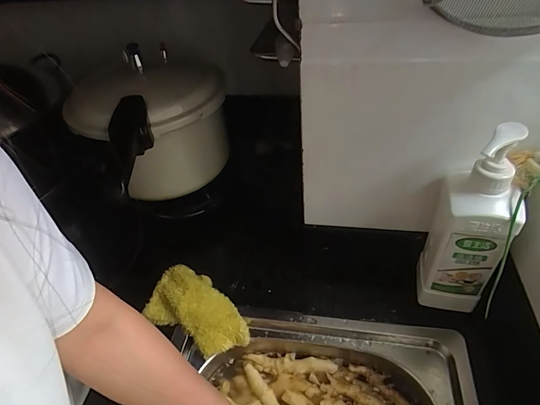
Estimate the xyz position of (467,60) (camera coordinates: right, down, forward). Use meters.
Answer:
(0.202, -0.145, 0.368)

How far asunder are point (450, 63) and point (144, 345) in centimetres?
44.1

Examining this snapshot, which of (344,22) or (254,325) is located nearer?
(344,22)

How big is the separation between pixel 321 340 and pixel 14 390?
15.19 inches

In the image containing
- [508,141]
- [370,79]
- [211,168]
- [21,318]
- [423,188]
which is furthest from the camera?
[211,168]

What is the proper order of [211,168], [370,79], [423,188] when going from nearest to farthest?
[370,79], [423,188], [211,168]

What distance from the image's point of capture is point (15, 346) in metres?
0.258

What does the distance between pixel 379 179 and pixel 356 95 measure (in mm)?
128

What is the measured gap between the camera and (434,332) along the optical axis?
52.1cm

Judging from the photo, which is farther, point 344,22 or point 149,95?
point 149,95

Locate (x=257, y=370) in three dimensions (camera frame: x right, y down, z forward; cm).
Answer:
(-1.9, 25.8, 55.3)

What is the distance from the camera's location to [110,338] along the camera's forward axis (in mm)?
372

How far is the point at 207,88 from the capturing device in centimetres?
57.4

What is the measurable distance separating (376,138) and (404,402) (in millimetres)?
371

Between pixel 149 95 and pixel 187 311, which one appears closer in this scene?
pixel 187 311

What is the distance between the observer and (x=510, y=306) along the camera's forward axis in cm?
57.8

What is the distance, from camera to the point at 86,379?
1.225 ft

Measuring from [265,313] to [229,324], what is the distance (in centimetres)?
5.9

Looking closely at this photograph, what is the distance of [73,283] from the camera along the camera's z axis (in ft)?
1.046

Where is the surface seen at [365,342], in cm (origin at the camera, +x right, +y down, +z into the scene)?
(13.9, 20.5, 52.6)

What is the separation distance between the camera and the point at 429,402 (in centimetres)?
49.4

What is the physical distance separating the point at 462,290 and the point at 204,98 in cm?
46.8

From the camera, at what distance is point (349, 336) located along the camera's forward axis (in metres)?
0.530
